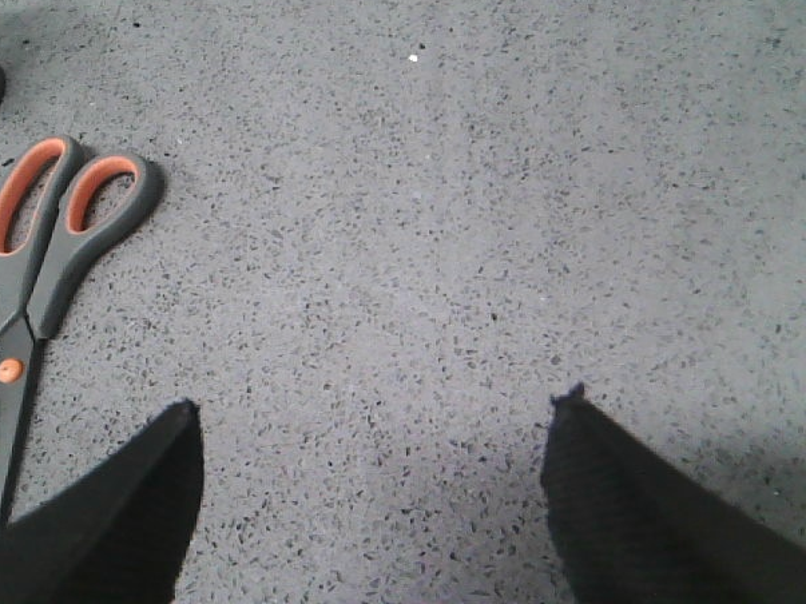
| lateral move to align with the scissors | 147 millimetres left. |
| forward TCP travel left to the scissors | 171 millimetres. |
